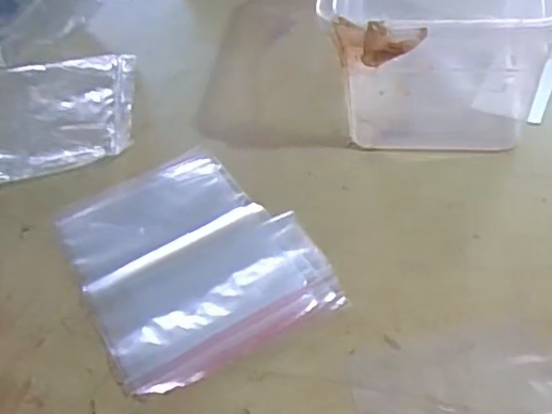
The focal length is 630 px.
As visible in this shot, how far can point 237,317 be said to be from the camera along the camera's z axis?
420 millimetres

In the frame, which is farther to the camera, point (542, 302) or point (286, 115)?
point (286, 115)

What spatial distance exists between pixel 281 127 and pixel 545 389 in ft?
1.027

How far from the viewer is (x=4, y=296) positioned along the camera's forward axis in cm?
47.4

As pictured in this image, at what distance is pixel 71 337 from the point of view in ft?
1.429

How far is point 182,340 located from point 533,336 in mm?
227

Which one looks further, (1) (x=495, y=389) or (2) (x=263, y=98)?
(2) (x=263, y=98)

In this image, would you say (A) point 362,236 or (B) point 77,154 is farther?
(B) point 77,154

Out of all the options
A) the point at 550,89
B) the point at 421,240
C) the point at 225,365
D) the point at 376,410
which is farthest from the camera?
the point at 550,89

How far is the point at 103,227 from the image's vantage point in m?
0.486

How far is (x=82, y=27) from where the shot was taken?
736 mm

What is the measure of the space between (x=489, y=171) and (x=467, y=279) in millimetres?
108

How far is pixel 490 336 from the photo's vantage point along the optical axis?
1.285 ft

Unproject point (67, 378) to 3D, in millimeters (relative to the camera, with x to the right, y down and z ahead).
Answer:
(-136, 113, 415)

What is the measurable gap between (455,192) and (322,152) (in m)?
0.117

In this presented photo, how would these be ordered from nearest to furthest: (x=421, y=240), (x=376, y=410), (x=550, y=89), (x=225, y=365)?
(x=376, y=410) → (x=225, y=365) → (x=421, y=240) → (x=550, y=89)

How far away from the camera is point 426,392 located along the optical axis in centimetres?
37.1

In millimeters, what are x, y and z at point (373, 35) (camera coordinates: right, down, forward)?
(66, -114, 429)

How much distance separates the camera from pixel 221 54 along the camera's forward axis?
67.1 centimetres

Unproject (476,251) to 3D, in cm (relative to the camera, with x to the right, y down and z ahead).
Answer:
(14.4, 3.2, 44.0)

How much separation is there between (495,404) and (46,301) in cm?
31.7

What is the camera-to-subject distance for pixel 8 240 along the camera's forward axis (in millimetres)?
510

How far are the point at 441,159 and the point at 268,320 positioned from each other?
202 millimetres
